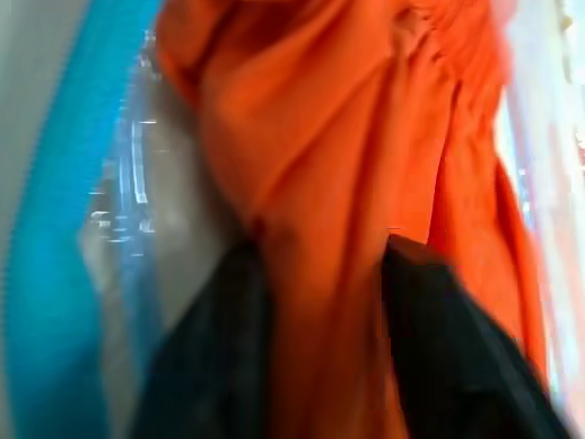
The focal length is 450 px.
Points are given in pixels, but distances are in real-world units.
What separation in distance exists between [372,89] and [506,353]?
0.059 meters

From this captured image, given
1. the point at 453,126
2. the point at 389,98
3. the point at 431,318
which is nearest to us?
the point at 431,318

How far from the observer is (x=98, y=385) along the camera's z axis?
0.073 metres

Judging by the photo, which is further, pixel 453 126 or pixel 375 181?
pixel 453 126

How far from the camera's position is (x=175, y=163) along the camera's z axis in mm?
89

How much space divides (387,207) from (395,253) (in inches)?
0.43

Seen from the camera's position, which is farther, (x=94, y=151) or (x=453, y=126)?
(x=453, y=126)

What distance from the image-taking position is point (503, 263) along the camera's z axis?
0.167 meters

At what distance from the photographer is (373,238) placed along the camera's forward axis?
0.085 meters

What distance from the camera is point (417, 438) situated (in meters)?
0.070

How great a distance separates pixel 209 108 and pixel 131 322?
1.63 inches

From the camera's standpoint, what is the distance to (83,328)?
7.5 cm

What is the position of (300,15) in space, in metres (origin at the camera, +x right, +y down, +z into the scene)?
(0.002, -0.040, 0.085)

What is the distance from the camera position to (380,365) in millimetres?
81

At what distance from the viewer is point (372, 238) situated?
8.5 centimetres

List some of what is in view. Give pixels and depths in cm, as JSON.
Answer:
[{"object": "orange cloth", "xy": [323, 121], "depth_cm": 8.6}]

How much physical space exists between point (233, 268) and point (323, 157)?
2.8 cm

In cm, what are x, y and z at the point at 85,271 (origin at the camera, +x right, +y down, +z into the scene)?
(-3.6, 0.9, 7.8)
